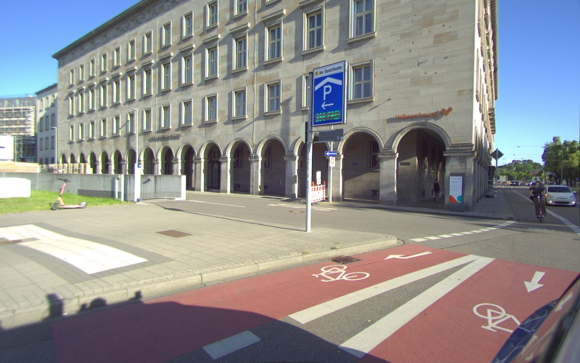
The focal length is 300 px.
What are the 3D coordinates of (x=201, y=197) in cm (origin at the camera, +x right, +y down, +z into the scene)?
(-572, 127, 2023)

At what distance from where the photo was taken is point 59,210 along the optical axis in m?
11.5

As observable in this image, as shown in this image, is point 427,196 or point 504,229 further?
point 427,196

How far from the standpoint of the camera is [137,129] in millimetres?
34675

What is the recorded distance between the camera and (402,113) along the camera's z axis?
57.3 feet

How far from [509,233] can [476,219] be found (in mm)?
3410

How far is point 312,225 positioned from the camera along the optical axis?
9.26 meters

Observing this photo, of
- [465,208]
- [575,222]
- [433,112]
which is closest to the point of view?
[575,222]

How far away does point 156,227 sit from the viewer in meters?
7.96

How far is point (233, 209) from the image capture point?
1386cm

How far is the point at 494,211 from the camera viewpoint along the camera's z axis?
49.7 ft

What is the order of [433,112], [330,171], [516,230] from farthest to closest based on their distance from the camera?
[330,171] > [433,112] > [516,230]

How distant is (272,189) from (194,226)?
19.2m

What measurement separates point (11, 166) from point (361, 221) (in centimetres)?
4059

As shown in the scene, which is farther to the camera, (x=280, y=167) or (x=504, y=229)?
(x=280, y=167)

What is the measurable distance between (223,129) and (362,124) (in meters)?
12.7

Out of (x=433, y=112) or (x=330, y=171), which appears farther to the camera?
(x=330, y=171)

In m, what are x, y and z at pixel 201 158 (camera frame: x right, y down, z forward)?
(-7.88, -1.72, 27.94)

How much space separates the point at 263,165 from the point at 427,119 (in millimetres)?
12532

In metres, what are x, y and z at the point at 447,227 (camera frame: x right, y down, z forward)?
(5.54, 1.63, 10.27)

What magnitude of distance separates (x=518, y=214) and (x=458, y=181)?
3458 millimetres

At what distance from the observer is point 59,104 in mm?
48794

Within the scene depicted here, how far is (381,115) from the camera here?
18.2 meters
